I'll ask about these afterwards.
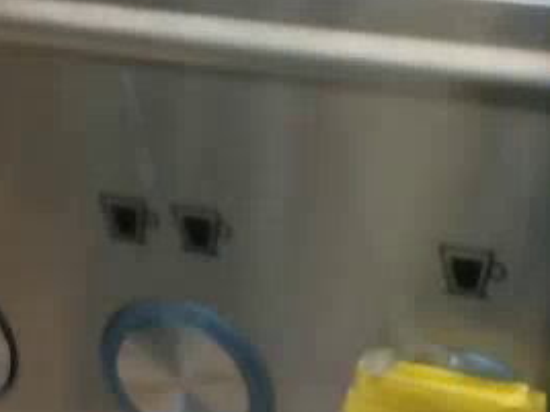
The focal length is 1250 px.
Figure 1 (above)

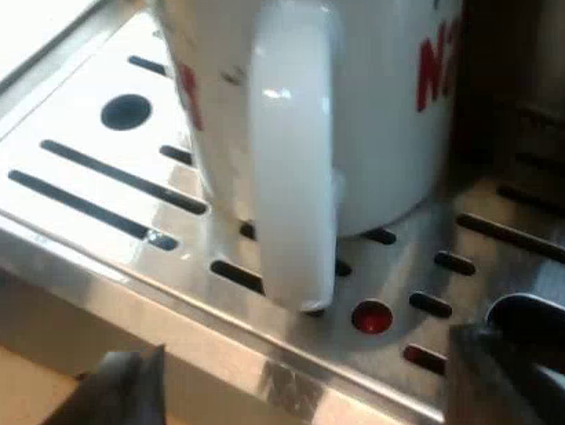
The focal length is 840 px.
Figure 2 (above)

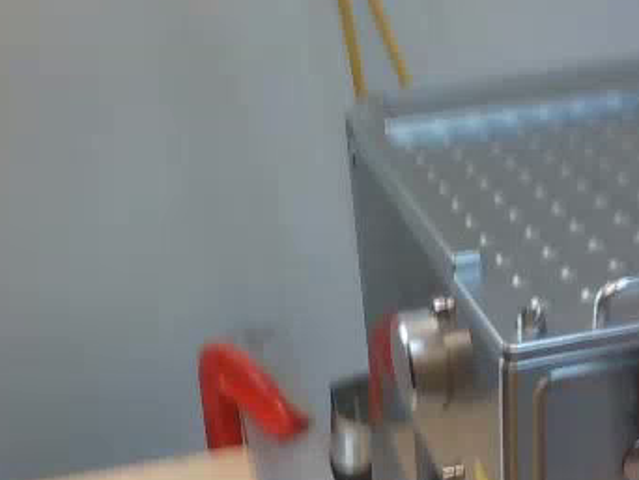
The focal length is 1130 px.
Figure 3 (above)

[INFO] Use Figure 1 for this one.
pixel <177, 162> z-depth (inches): 5
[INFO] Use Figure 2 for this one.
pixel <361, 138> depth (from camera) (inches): 8
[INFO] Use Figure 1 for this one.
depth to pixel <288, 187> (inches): 5
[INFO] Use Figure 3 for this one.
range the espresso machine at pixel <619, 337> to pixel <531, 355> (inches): 1
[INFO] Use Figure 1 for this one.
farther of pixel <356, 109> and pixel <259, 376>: pixel <259, 376>
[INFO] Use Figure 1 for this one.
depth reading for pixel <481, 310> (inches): 5
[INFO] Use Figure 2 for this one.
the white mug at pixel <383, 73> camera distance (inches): 7
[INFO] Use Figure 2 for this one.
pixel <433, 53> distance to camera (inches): 8
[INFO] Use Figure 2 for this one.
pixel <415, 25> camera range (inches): 7
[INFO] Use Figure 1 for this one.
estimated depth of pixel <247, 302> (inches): 5
